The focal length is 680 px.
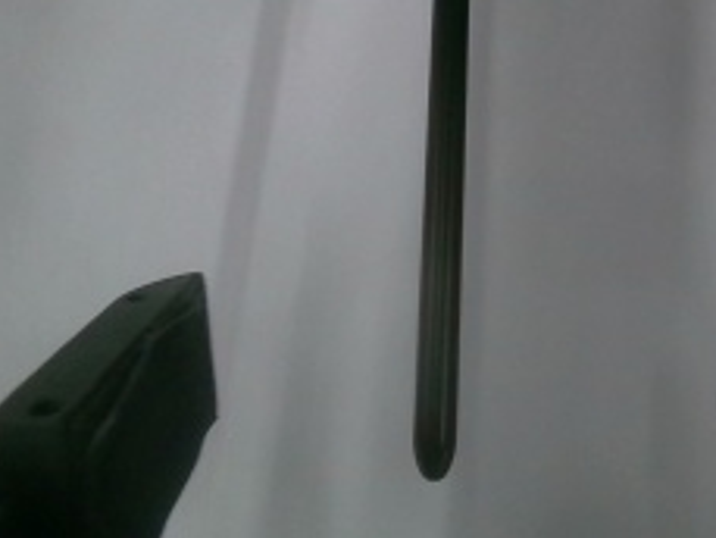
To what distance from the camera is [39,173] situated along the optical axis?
0.157 m

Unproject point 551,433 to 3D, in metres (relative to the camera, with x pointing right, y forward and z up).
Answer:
(0.045, 0.153, -0.038)

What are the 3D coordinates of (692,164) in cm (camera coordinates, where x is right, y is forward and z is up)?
(8.3, 16.3, 2.6)

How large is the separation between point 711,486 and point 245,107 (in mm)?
140

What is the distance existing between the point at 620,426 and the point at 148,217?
118 millimetres

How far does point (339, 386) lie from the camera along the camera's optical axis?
0.153m

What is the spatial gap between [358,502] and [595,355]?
6.4cm

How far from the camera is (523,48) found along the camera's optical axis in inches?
6.51

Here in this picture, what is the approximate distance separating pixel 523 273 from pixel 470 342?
21 millimetres

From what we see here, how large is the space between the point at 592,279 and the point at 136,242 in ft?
0.347

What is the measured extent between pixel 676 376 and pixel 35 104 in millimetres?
161

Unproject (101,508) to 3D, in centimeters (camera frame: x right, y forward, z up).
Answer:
(-2.4, 6.5, -2.2)

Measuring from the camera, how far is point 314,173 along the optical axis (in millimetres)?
159

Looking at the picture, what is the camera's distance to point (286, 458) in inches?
5.91

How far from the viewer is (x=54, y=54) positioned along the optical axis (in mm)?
160

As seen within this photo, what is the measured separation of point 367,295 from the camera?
0.156 m

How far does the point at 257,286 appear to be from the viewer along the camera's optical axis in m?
0.155

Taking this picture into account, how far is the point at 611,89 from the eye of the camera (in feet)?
0.541
